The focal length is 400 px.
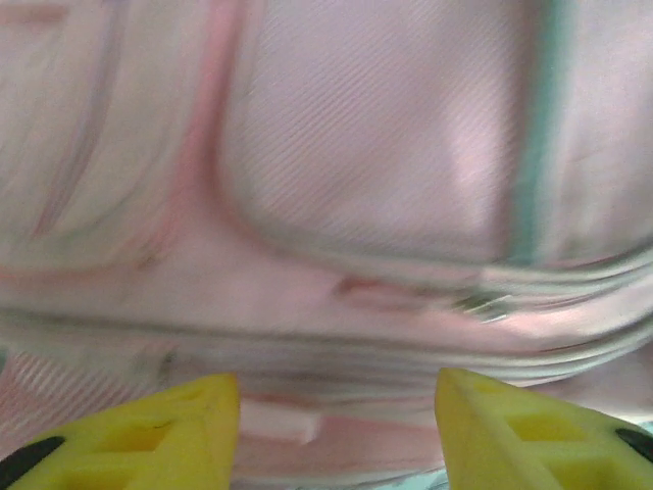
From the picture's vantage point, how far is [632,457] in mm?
57

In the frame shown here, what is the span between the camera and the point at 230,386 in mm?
89

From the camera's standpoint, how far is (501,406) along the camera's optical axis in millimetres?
72

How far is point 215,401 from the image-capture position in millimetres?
79

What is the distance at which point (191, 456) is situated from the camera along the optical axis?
6.7cm

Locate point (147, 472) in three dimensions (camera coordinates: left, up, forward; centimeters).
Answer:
(2.6, -3.3, 5.7)

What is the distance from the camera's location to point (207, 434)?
0.075 m

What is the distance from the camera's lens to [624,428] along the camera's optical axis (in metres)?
0.064

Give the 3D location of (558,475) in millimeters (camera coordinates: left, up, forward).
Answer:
(-34, -35, 59)

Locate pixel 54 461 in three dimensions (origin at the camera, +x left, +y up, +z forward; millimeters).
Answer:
(42, -33, 60)

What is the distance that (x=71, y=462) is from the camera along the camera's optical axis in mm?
60

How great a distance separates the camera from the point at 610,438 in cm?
6.2
